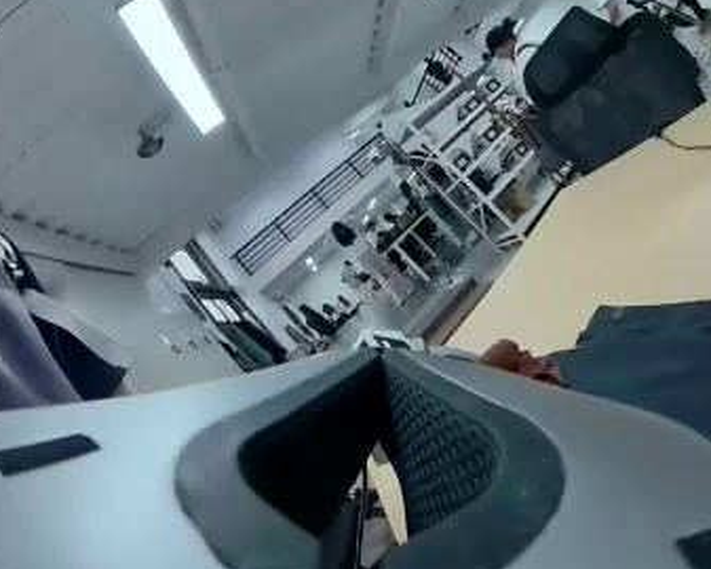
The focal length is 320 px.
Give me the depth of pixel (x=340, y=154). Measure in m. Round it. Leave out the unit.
3.88
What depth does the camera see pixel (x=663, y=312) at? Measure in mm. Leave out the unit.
285
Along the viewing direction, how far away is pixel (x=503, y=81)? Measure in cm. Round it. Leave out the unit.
317
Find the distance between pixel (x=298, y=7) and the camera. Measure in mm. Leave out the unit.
1907
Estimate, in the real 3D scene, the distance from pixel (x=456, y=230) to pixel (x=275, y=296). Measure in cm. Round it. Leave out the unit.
244
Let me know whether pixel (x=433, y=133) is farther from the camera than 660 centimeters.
nope
